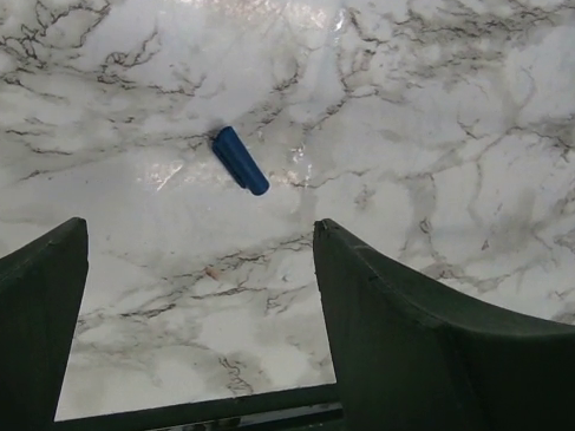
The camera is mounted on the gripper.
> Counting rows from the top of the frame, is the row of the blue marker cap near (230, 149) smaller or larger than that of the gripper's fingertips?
smaller
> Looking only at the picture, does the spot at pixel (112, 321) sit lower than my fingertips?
yes
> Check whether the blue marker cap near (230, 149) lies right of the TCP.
yes
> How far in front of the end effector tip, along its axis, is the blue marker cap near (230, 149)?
7.9 cm
